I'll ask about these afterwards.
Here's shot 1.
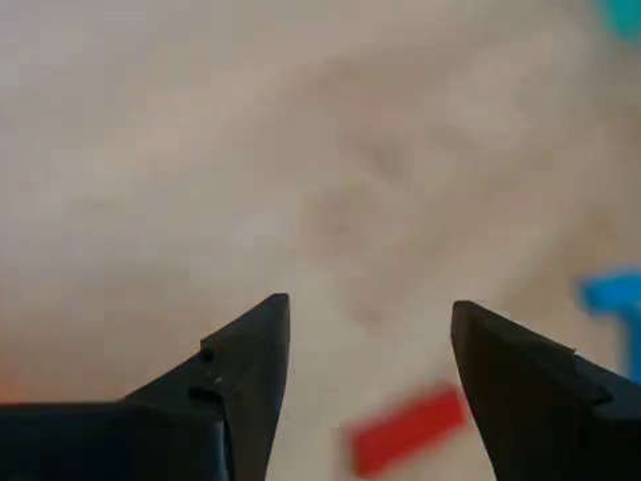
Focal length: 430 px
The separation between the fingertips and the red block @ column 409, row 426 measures seventeen centimetres.
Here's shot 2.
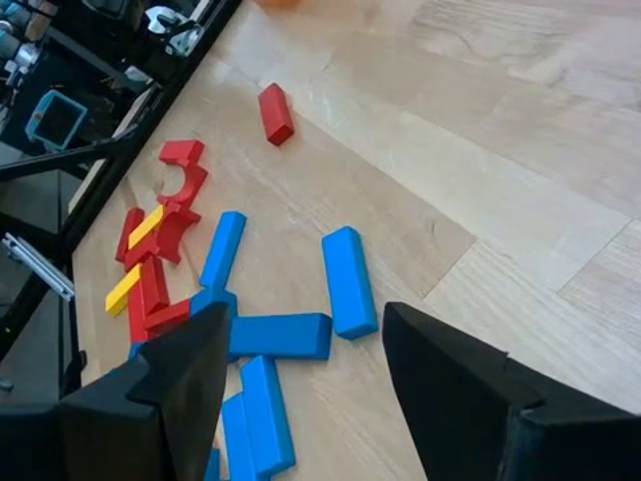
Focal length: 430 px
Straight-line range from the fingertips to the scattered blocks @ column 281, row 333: twenty-one centimetres.
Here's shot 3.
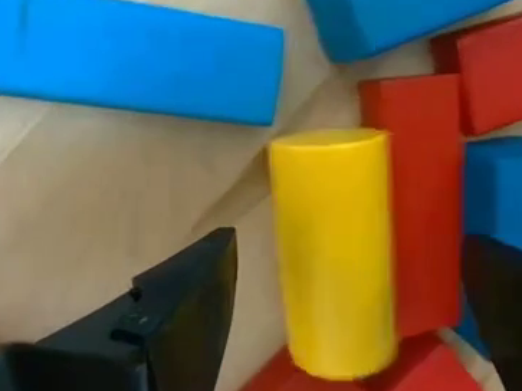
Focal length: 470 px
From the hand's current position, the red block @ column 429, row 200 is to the right.
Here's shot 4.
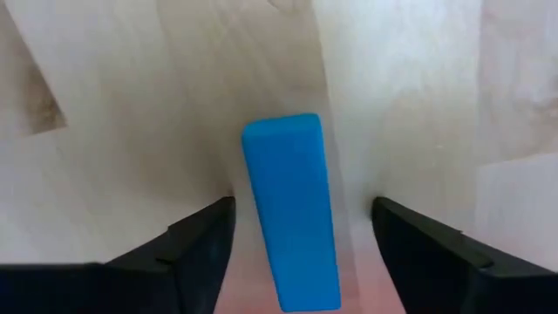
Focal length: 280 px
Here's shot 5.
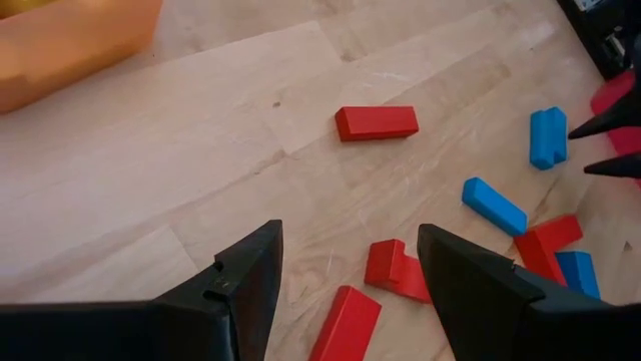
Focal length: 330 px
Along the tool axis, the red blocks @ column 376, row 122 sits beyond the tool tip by seventeen centimetres.
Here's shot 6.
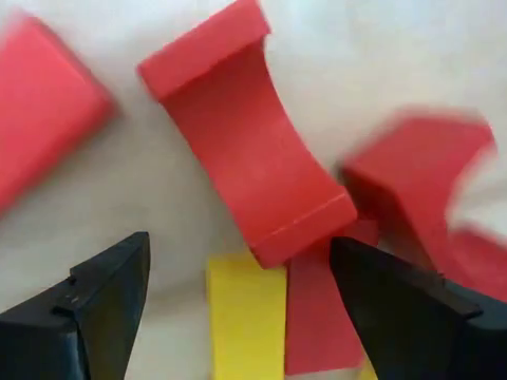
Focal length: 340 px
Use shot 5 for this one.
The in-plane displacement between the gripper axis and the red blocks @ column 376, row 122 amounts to three centimetres to the right and one centimetre up.
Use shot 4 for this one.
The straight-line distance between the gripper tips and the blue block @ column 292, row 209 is three centimetres.
